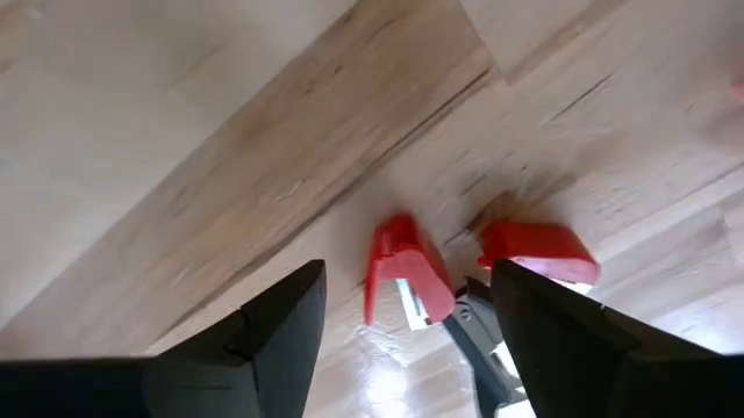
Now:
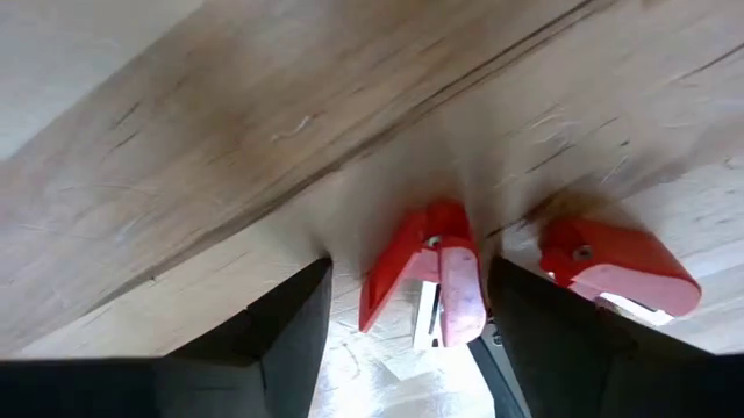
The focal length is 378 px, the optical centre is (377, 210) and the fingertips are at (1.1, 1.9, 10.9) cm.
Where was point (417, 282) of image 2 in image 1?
[397, 285]
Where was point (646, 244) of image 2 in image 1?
[561, 235]
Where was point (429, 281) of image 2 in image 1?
[401, 278]
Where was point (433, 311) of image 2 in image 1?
[413, 299]
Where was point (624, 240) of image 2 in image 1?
[541, 234]
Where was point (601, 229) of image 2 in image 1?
[525, 228]
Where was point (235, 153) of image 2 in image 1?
[253, 211]
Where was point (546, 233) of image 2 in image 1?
[485, 237]
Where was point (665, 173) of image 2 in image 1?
[562, 183]
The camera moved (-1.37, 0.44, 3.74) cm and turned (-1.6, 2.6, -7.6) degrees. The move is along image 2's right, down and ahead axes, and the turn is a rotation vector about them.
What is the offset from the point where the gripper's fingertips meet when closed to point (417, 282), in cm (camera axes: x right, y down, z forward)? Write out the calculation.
Same point in image 1: (397, 285)
Lens distortion: small
With the camera's turn undone = (397, 285) rotated by (1.6, -2.6, 7.6) degrees = (370, 275)
Shift in x = 370 - 417 = -47 px
Pixels from centre = 370 - 377 = -7 px
Depth = (focal length · move right - pixels from centre · move ahead) / shift = (378 · (-1.37) - (-7) · 3.74) / (-47) = (-517.86 - (-26.18)) / (-47) = -491.68 / (-47) = 10.5 cm
Right of the camera = (x - centre x) · depth / focal length = (417 - 377) · 10.5 / 378 = 1.1 cm
Down from the camera = (y - centre y) · depth / focal length = (282 - 210) · 10.5 / 378 = 2.0 cm
From the fingertips = (right, down, depth) - fingertips = (1.1, 2.0, 10.5) - (1.1, 1.9, 10.9) = (0.0, 0.1, -0.4) cm
Would the fingertips close on that exact spot? yes
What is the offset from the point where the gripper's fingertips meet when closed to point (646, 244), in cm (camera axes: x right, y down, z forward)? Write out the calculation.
Same point in image 1: (561, 235)
Lens distortion: small
With the camera's turn undone = (561, 235) rotated by (1.6, -2.6, 7.6) degrees = (536, 246)
Shift in x = 536 - 646 = -110 px
Pixels from centre = 536 - 377 = 159 px
Depth = (focal length · move right - pixels from centre · move ahead) / shift = (378 · (-1.37) - 159 · 3.74) / (-110) = (-517.86 - 594.66) / (-110) = -1112.52 / (-110) = 10.1 cm
Right of the camera = (x - centre x) · depth / focal length = (646 - 377) · 10.1 / 378 = 7.2 cm
Down from the camera = (y - centre y) · depth / focal length = (244 - 210) · 10.1 / 378 = 0.9 cm
From the fingertips = (right, down, depth) - fingertips = (7.2, 0.9, 10.1) - (1.1, 1.9, 10.9) = (6.1, -1.0, -0.8) cm
Would the fingertips close on that exact spot? no
